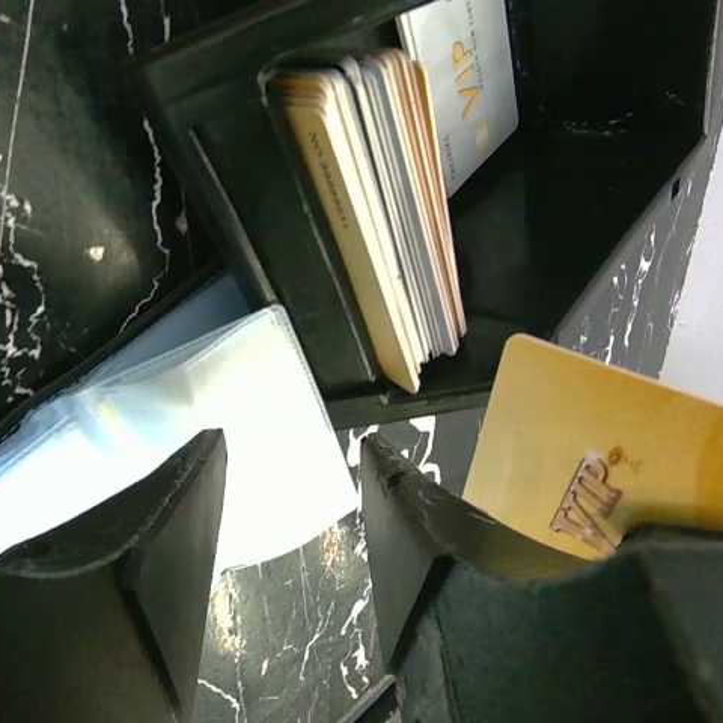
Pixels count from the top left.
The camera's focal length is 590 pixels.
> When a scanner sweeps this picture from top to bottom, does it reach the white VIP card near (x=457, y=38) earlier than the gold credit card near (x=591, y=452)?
Yes.
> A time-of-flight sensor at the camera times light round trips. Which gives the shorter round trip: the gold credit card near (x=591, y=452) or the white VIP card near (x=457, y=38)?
The gold credit card.
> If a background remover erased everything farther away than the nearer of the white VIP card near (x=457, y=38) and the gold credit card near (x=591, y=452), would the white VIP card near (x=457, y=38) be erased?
Yes.
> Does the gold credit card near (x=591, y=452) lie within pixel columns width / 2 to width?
Yes.
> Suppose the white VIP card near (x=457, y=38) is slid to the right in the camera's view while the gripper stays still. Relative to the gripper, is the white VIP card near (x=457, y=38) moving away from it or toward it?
Away from it.
